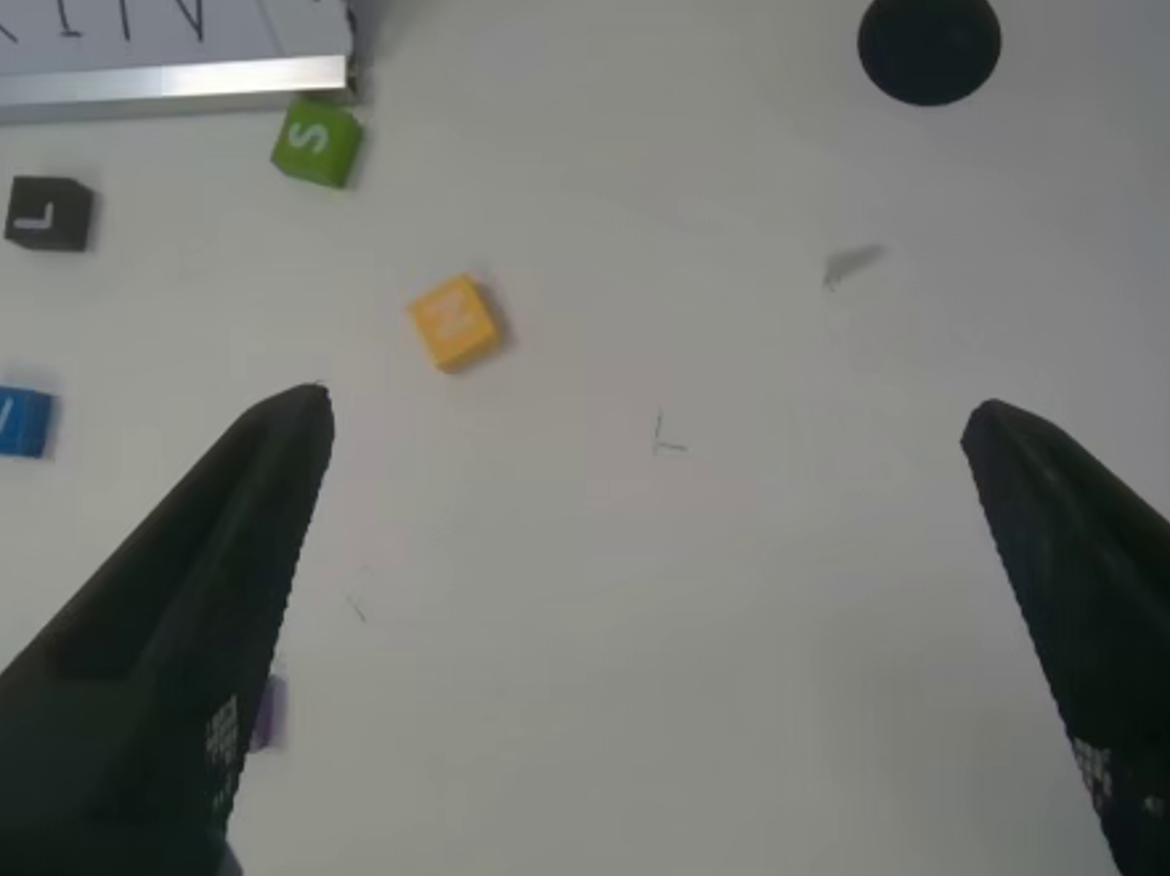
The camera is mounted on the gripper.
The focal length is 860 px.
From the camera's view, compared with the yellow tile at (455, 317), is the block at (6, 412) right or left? left
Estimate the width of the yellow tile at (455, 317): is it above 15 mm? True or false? true
